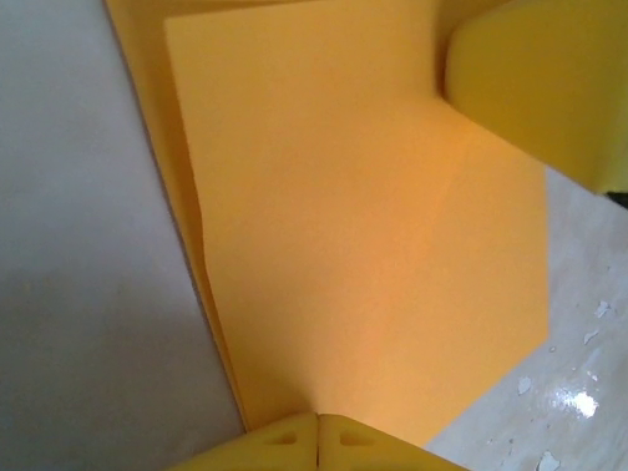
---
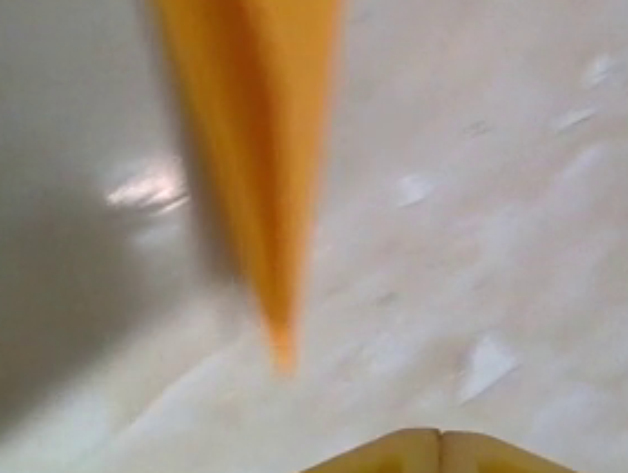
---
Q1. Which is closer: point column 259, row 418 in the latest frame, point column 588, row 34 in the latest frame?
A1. Point column 259, row 418 in the latest frame.

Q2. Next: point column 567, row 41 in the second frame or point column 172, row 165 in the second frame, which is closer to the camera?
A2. Point column 172, row 165 in the second frame.

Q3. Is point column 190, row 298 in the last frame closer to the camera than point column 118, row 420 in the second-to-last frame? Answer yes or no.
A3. No.

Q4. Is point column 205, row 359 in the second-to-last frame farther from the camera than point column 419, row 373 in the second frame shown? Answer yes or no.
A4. No.

